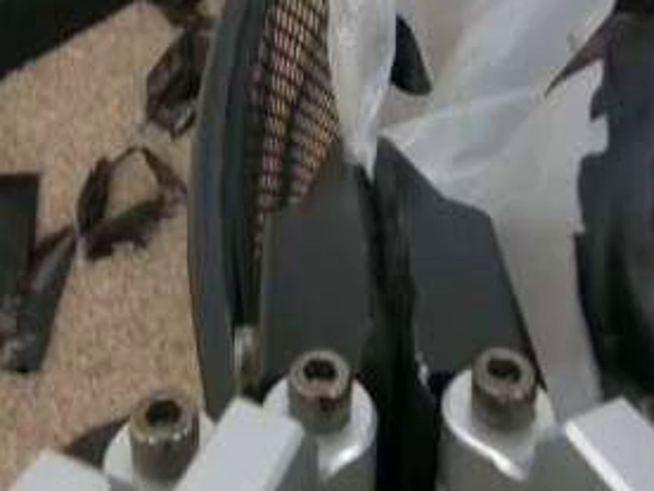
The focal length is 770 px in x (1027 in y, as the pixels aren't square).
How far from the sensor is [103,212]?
0.428m

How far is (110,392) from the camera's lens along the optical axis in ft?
1.270

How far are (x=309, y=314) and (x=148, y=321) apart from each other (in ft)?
1.047

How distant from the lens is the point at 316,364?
0.295 ft

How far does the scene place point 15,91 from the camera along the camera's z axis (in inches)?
17.83

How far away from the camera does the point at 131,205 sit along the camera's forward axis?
0.432 meters

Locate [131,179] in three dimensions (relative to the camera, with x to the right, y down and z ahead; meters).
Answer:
(-0.113, -0.029, 0.439)

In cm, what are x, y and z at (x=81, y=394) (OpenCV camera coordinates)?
(-12.3, 5.6, 38.4)

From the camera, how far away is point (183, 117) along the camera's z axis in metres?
0.462

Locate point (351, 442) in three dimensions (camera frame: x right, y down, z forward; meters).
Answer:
(0.003, 0.016, 0.087)

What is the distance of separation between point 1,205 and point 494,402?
1.280 feet

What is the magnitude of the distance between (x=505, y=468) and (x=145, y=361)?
0.331 m

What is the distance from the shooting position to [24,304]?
15.72 inches

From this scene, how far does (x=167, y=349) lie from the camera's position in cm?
39.9

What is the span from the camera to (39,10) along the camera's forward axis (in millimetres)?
445
